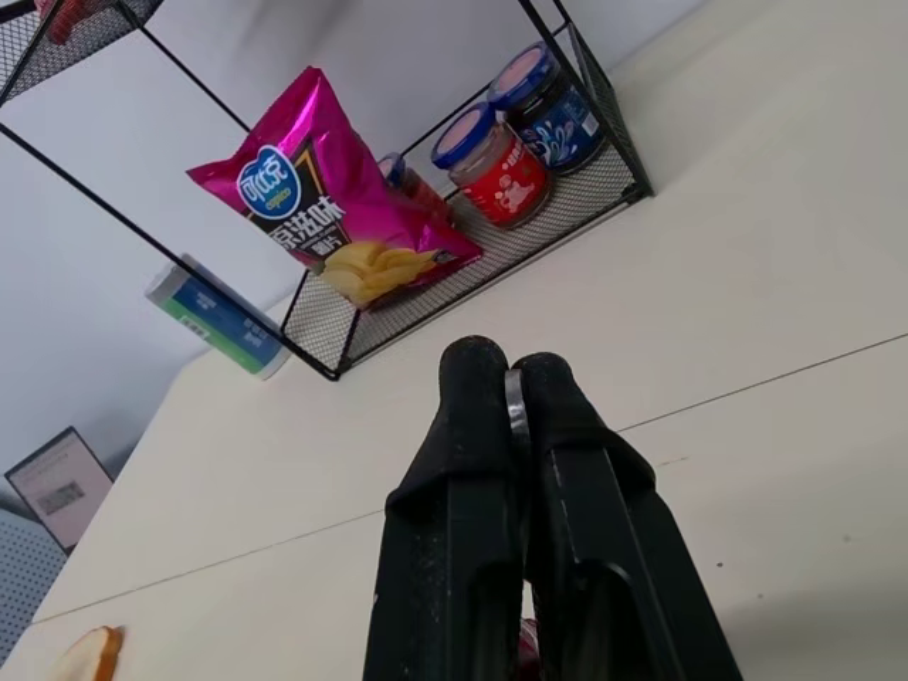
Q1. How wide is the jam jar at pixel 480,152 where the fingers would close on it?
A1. 5 centimeters.

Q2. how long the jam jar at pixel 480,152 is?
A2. 9 centimeters.

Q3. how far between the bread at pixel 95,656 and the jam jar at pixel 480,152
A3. 48 centimeters.

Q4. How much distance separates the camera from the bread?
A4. 43 centimeters.

